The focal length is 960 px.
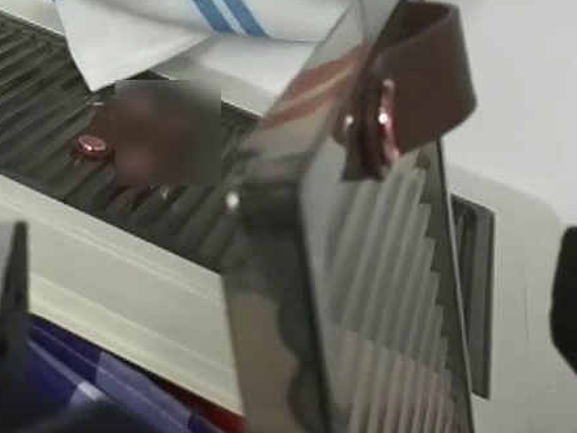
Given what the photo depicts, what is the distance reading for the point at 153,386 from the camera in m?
0.350

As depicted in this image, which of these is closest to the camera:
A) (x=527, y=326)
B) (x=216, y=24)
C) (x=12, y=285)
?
(x=12, y=285)

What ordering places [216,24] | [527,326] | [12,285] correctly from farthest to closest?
[216,24]
[527,326]
[12,285]

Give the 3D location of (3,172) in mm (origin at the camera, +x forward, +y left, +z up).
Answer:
(429, 131, 20)

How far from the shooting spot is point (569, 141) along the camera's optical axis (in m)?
0.630

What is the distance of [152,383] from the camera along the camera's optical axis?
0.352 m

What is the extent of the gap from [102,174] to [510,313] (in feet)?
0.683

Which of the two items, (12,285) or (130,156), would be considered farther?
(130,156)

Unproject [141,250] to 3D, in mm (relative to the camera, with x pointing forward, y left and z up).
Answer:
(413, 63, -15)

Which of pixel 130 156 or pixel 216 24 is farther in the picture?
pixel 216 24

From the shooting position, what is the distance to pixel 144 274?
398 mm

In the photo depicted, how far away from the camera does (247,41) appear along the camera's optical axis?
63.3 cm

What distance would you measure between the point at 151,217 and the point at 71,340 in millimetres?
108

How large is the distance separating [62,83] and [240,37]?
0.441 feet

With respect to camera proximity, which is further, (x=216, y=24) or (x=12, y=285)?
(x=216, y=24)

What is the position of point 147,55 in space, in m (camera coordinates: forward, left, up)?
(0.573, 0.085, 0.098)

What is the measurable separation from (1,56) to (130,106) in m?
0.090

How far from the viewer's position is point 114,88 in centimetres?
56.8

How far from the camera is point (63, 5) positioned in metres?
0.550

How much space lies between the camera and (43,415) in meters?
0.102

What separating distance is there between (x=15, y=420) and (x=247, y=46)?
550 millimetres

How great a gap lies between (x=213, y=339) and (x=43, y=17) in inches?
13.45

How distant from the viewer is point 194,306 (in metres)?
0.391
